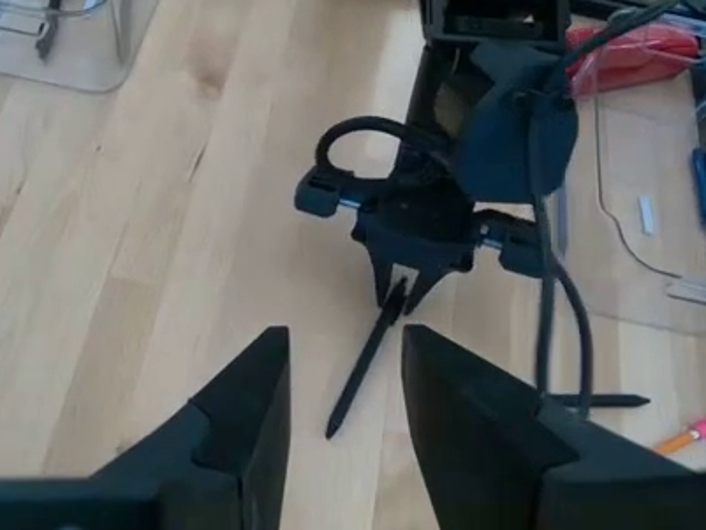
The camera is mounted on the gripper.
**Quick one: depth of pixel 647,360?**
50.1 centimetres.

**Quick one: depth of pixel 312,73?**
55.8 centimetres.

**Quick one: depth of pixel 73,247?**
44.5 centimetres.

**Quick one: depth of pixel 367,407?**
44.1 centimetres.

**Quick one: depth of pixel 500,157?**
30.2 centimetres.

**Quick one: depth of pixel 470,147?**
29.9 centimetres.

